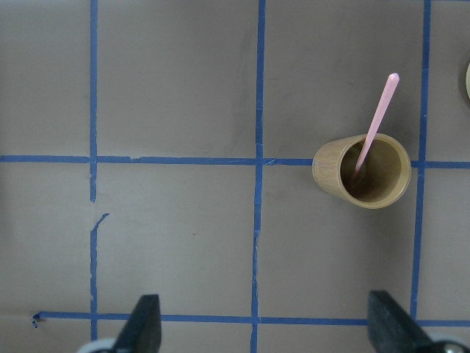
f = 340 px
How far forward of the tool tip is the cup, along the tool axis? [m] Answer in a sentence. Ignoring sideways offset, the cup is ahead of the fingertips along the tool axis by 0.270 m.
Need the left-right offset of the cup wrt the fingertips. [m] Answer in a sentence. The lateral shift required before the jaws line up with the cup is 0.167 m to the right.
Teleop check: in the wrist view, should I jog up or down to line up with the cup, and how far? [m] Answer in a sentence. The gripper's vertical error to the cup, expressed in its own frame, is 0.019 m up.
